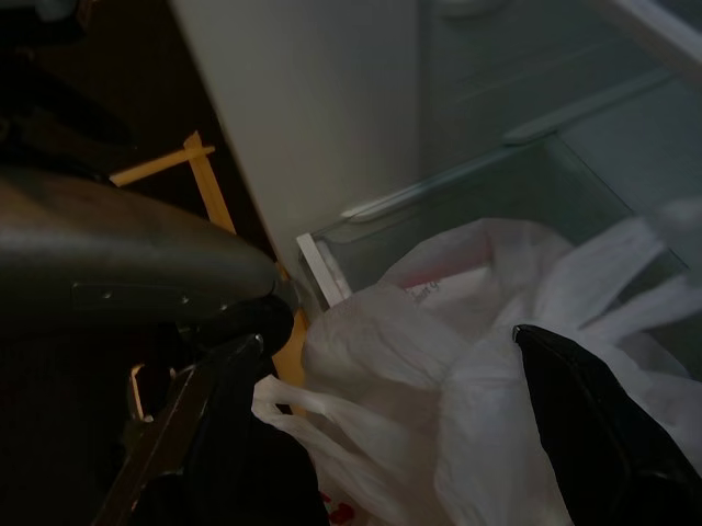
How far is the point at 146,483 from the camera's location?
66mm

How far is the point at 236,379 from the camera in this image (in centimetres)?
9.2

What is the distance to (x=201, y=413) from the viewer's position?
3.06 inches

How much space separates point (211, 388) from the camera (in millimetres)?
83

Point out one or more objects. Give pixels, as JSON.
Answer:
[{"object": "crumpled bag", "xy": [439, 361]}]

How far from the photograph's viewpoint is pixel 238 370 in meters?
0.093

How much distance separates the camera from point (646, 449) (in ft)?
0.225

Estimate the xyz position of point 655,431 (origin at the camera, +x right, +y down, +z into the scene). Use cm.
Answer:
(5.0, 2.8, 7.3)

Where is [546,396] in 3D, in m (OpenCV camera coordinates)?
(0.042, 0.030, 0.095)

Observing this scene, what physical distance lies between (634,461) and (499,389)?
0.153 ft

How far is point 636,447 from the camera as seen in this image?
0.069 m

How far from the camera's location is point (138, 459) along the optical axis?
7.1cm
